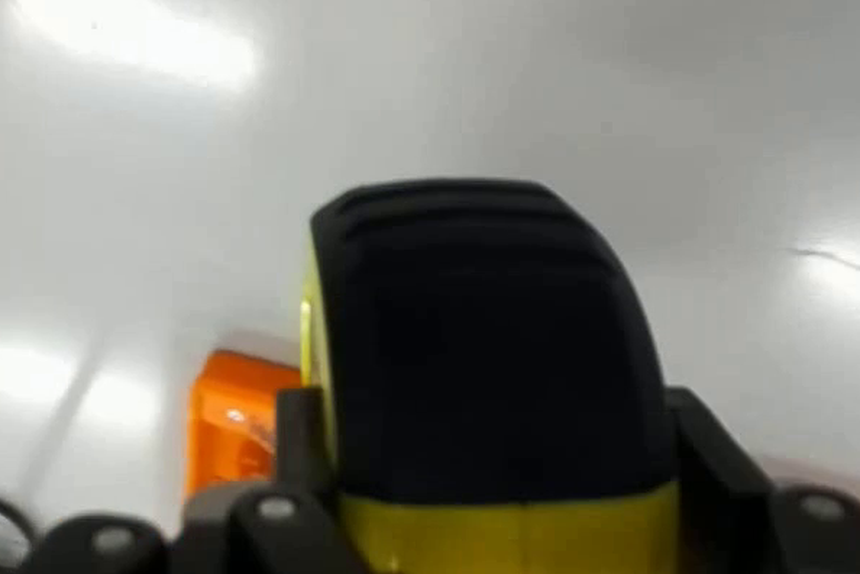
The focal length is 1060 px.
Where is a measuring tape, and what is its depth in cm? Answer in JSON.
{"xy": [487, 344], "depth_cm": 14.1}
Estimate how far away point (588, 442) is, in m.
0.137
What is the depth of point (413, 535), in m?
0.132
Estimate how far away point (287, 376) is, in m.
0.321
